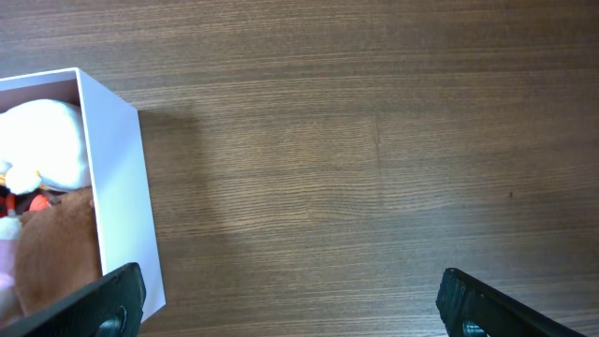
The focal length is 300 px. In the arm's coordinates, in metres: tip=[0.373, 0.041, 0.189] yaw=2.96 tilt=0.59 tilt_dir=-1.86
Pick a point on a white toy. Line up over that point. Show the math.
White toy: pixel (42, 144)
Spot straight below the gripper: (281, 236)
Gap right in the image ≈ -0.178 m
Gap up in the image ≈ 0.068 m
Image right, in the arm's axes = (cos(yaw), sin(yaw)) = (cos(2.96), sin(2.96)) = (-0.984, 0.181)
Image up, in the arm's axes = (-sin(yaw), cos(yaw)) = (-0.181, -0.984)
Move = gap right · image right + gap up · image up = -0.178 · (-0.984, 0.181) + 0.068 · (-0.181, -0.984) = (0.163, -0.099) m
Goal = tip + move = (0.373, 0.041) + (0.163, -0.099) = (0.536, -0.058) m
Distance to move = √(0.163² + (-0.099)²) = 0.191 m
Lined up to begin with (within 0.02 m)? 0.191 ≥ 0.02, so no
